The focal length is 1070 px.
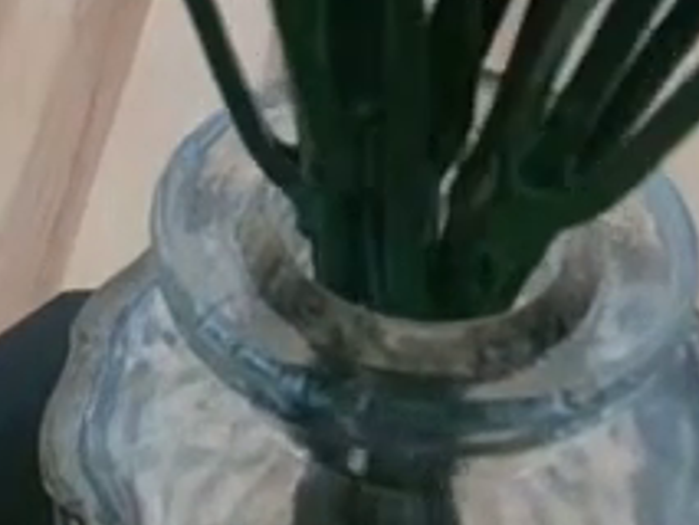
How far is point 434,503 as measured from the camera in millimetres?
73

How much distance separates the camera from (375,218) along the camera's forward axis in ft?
0.231

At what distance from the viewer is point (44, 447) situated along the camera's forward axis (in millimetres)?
80

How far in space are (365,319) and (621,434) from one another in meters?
0.020

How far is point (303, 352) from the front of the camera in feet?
0.246

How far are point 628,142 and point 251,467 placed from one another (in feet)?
0.110

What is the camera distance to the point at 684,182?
0.930 ft

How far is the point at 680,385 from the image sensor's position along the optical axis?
0.082m

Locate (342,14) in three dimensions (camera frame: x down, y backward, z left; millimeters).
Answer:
(-14, -59, 0)

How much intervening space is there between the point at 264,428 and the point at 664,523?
29 millimetres

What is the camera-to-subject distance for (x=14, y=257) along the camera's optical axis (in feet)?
0.851

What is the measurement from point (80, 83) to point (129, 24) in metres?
0.037

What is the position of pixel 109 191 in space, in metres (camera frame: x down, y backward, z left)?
(-0.019, -0.278, 0.064)

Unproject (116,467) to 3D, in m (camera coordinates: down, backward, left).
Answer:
(0.015, -0.078, 0.017)

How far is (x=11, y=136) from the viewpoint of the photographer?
296mm

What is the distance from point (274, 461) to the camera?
75mm
